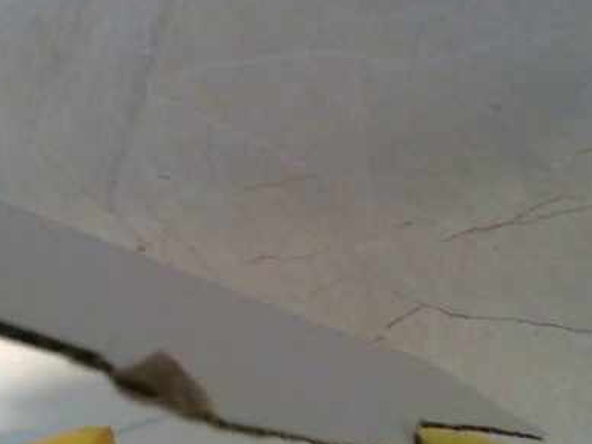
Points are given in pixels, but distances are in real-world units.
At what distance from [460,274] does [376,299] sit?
0.064ft

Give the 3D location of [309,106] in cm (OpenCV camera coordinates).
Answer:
(0.3, -2.5, 13.3)

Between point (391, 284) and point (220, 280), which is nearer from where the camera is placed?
point (391, 284)

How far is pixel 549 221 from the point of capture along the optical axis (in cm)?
11.1

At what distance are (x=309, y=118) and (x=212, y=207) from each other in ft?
0.119

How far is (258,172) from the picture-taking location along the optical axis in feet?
0.469

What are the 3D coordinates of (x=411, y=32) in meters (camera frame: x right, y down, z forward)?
(0.022, -0.036, 0.118)

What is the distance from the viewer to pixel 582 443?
11.4 centimetres

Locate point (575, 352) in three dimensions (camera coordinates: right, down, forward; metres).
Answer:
(0.050, 0.024, 0.112)

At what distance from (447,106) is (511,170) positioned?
0.056 feet

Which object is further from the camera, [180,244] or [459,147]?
[180,244]

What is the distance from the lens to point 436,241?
0.123 m

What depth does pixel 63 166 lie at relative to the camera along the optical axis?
0.600ft

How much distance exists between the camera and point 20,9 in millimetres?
181

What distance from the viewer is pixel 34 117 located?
186 mm

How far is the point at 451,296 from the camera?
12.3 centimetres

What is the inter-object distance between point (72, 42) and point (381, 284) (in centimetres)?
11.3

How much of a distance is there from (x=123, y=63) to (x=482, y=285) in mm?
108

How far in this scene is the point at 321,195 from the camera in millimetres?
135

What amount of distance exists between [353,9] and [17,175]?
132 millimetres

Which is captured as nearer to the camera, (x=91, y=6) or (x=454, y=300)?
(x=454, y=300)
